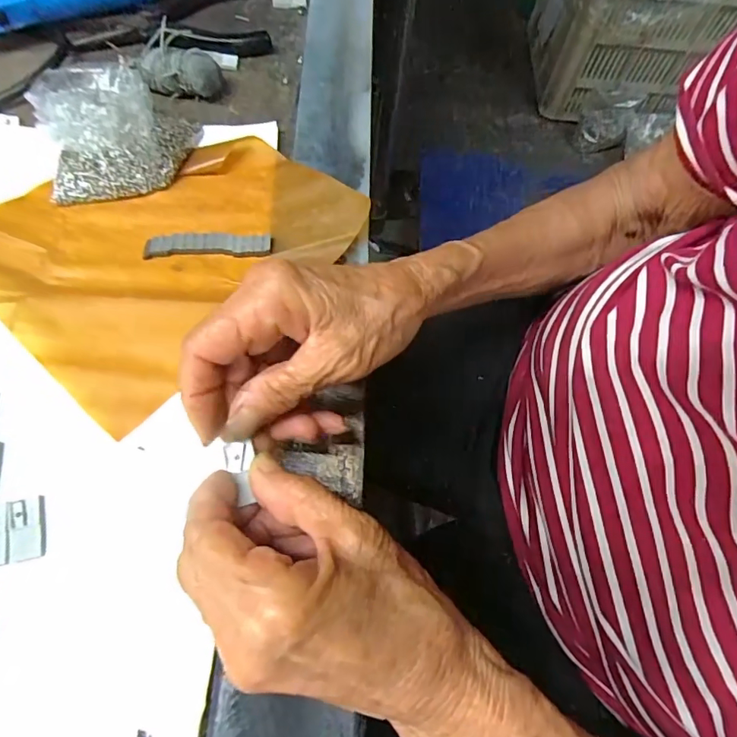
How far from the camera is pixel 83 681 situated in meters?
0.200

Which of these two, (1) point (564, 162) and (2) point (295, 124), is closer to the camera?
(2) point (295, 124)

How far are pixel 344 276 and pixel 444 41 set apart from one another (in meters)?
1.642

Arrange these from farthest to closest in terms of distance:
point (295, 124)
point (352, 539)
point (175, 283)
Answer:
point (295, 124) > point (175, 283) > point (352, 539)

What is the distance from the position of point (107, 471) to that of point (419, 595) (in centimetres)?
16.1

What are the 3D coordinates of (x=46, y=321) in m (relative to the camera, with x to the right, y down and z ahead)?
(-0.169, -0.024, 0.254)

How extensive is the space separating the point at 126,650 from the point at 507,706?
15.5 centimetres

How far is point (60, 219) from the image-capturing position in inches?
11.88

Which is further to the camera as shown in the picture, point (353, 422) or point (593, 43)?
point (593, 43)

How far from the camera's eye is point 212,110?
14.07 inches

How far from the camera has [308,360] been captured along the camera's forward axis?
0.198 meters

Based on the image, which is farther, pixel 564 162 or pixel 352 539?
pixel 564 162

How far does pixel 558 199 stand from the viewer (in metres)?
0.301

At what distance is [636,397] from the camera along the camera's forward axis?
0.226m

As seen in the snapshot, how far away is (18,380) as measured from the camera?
9.67 inches

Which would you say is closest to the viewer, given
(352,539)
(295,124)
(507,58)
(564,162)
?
(352,539)

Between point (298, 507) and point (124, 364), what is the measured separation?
0.133m

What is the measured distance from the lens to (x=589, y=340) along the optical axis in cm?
24.7

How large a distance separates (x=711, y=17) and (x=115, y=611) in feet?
5.229

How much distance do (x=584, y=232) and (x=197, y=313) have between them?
231 mm

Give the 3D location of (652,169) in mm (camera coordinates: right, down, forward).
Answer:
(158, -111, 270)

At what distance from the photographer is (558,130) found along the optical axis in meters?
1.375

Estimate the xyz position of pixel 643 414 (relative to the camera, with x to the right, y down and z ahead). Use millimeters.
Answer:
(127, 21, 223)
